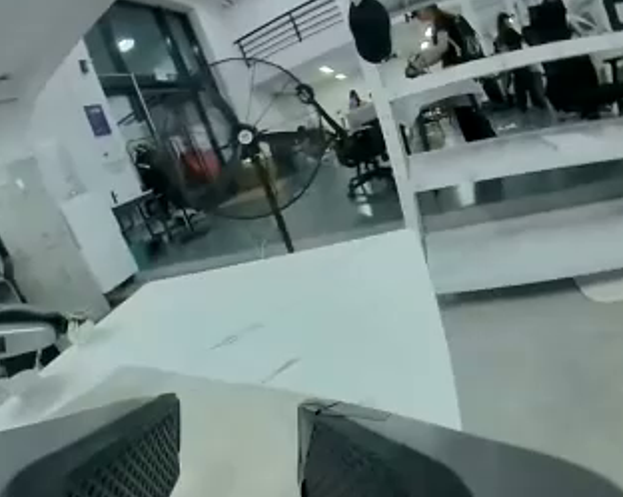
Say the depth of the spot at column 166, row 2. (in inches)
186.2 inches
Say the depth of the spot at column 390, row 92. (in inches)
41.9 inches
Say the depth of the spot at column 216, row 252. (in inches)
102.6 inches
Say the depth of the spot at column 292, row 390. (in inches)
11.0 inches
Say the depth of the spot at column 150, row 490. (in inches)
2.9 inches
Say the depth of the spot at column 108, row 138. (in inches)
126.2 inches
